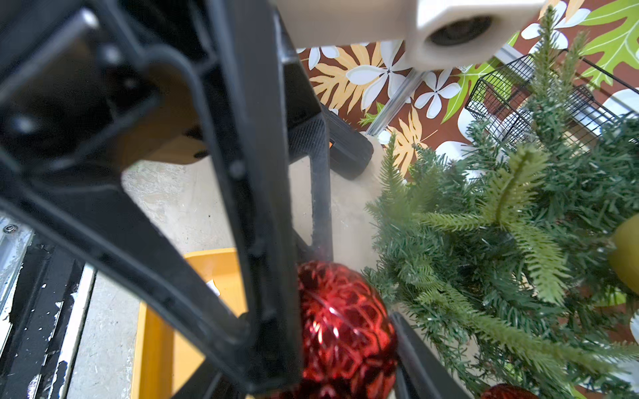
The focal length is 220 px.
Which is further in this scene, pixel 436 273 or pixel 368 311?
pixel 436 273

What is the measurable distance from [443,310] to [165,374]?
0.285 meters

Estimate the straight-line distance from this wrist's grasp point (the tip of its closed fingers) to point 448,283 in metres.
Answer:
0.232

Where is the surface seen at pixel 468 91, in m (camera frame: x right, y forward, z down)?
(0.421, 0.628, -0.282)

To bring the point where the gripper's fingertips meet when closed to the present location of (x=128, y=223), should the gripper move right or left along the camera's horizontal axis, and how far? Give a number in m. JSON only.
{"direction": "left", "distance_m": 0.044}

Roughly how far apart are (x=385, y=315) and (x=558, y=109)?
253 millimetres

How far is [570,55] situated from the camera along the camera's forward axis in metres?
0.191

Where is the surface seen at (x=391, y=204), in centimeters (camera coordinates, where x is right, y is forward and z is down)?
(8.2, 25.2, 0.6)

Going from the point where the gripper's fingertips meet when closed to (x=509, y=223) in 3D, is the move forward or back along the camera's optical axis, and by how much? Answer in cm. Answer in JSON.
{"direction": "forward", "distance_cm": 6.4}

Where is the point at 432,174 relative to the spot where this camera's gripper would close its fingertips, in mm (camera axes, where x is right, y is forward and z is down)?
(116, 133, -74)

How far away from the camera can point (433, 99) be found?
71.3cm

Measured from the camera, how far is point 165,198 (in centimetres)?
34.9

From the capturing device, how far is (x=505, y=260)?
0.676 feet

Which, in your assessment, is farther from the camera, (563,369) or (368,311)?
(563,369)

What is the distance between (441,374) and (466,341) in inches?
6.18

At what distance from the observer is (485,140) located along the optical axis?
20.9 cm

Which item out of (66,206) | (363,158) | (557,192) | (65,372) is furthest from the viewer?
(363,158)

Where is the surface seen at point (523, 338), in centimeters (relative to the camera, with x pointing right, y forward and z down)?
(13.6, 14.8, 8.6)

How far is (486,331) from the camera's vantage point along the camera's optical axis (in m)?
0.174

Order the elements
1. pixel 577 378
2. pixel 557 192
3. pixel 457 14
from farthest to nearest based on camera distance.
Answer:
1. pixel 557 192
2. pixel 577 378
3. pixel 457 14

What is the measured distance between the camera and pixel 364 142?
0.632 meters

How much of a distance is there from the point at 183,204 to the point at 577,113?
0.738m

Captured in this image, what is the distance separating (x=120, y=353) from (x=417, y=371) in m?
0.313

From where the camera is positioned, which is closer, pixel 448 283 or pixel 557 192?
pixel 557 192

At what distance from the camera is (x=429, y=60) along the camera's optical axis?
0.280 feet

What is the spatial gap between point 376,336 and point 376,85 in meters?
0.811

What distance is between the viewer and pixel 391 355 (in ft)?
0.226
